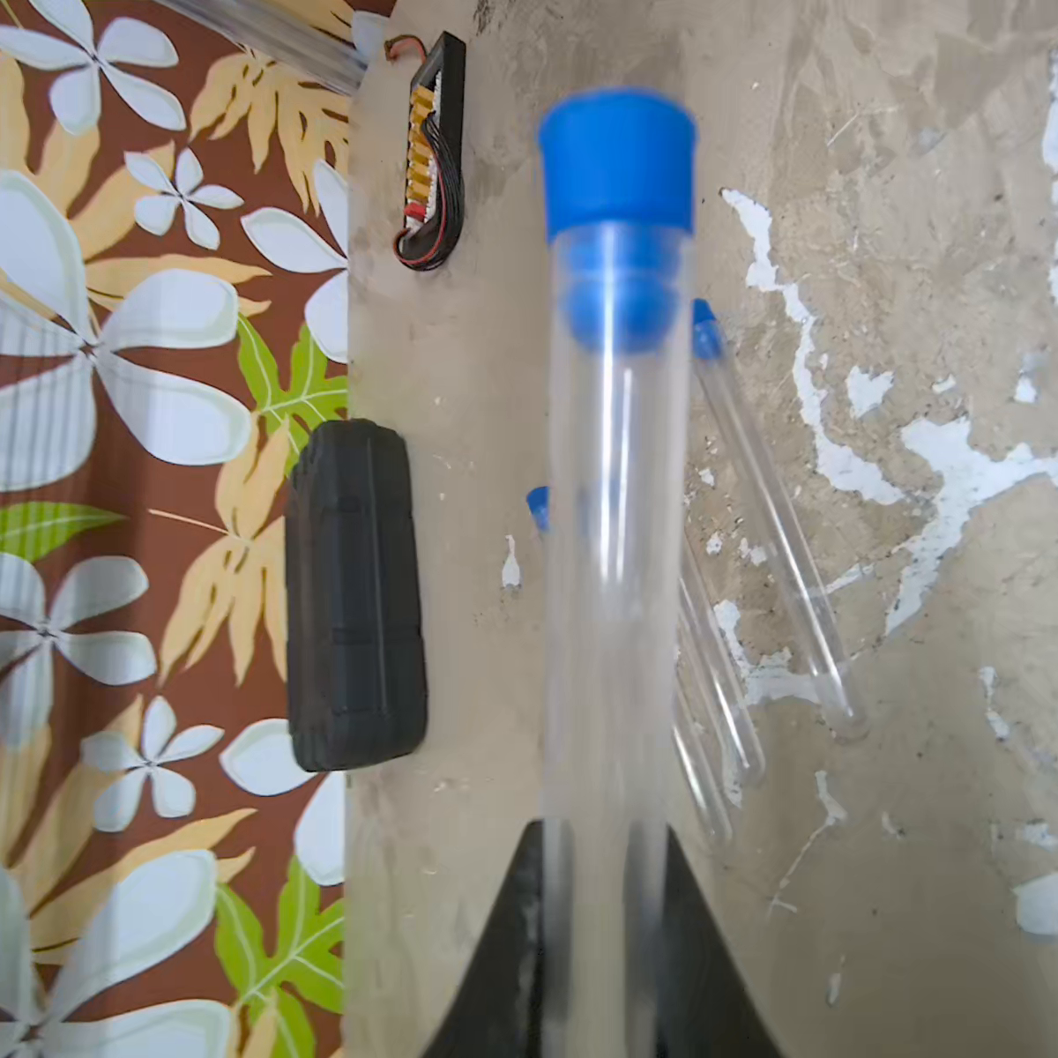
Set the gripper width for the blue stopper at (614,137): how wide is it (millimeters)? I'd estimate 15 mm.
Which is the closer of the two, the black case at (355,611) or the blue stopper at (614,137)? The blue stopper is closest.
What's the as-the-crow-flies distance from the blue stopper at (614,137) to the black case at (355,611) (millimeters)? The distance is about 413 mm.
